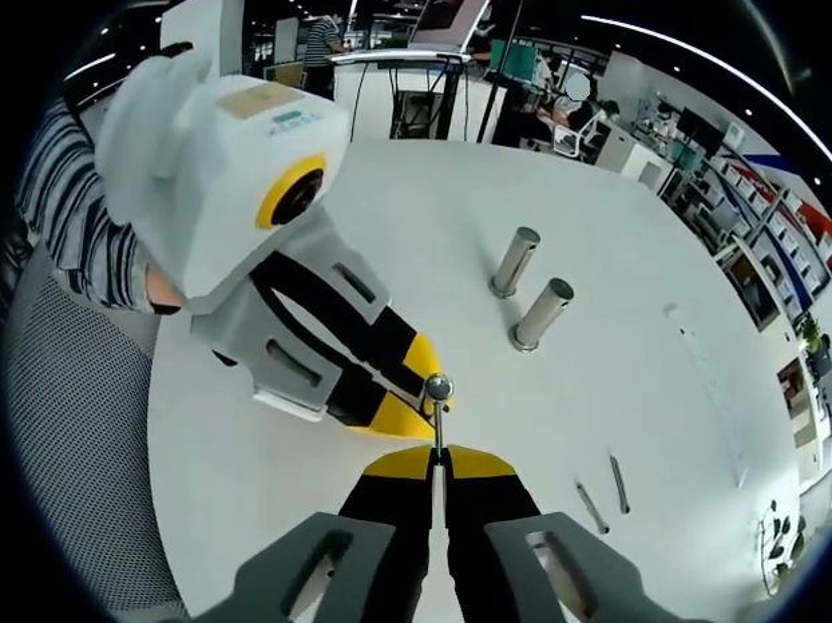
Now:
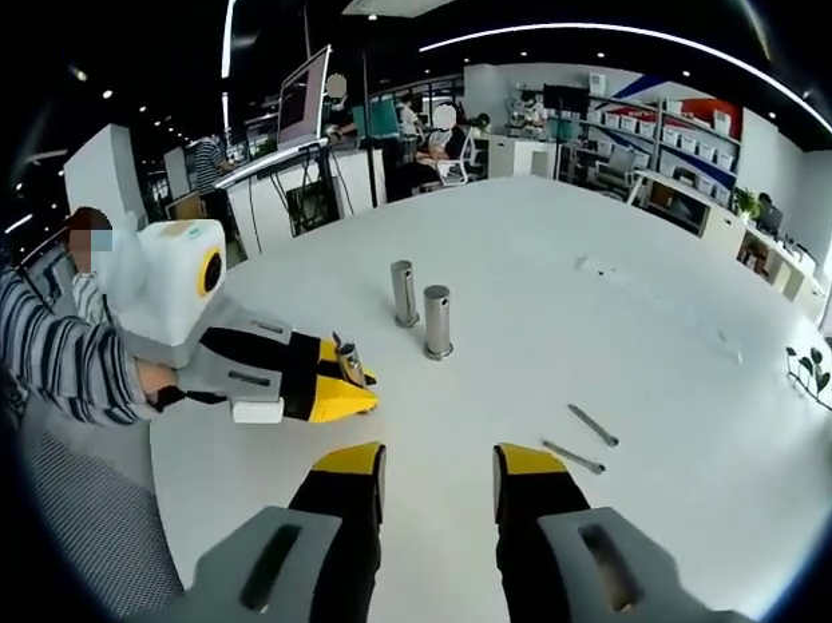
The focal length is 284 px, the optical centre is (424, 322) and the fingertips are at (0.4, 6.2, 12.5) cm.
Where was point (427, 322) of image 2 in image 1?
[531, 310]
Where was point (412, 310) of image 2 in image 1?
[514, 282]
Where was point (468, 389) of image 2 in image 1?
[537, 399]
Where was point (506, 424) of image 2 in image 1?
[553, 451]
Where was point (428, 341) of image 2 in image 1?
[519, 326]
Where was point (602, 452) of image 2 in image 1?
[614, 515]
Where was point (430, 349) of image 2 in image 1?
[516, 335]
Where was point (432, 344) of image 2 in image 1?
[522, 331]
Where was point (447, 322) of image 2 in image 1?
[551, 320]
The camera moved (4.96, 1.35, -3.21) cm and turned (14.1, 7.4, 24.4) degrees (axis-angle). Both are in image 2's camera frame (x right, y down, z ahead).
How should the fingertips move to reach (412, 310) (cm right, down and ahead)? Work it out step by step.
In image 1: (514, 282)
Lens distortion: small
Corrected for the turn = (514, 282) rotated by (-14.1, -7.4, -24.4) degrees = (466, 326)
Shift in x = 466 - 412 = 54 px
Pixels from centre = 466 - 424 = 42 px
Depth = (focal length * move right - pixels from centre * move ahead) / shift = (284 * 4.96 - 42 * (-3.21)) / 54 = (1408.64 - (-134.82)) / 54 = 1543.46 / 54 = 28.6 cm
Right of the camera = (x - centre x) * depth / focal length = (412 - 424) * 28.6 / 284 = -1.2 cm
Down from the camera = (y - centre y) * depth / focal length = (310 - 322) * 28.6 / 284 = -1.2 cm
From the fingertips = (right, down, depth) - fingertips = (-1.2, -1.2, 28.6) - (0.4, 6.2, 12.5) = (-1.6, -7.4, 16.1) cm
Is that point where the fingertips would close? no
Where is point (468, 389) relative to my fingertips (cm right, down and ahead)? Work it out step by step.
In image 1: (537, 399)
Lens distortion: too large to triangulate
Depth ~ 22.0 cm
Right of the camera ~ 3.5 cm
Down from the camera ~ 5.4 cm
From the fingertips = (right, down, depth) - fingertips = (3.5, 5.4, 22.0) - (0.4, 6.2, 12.5) = (3.1, -0.8, 9.5) cm
Is that point where the fingertips would close? no
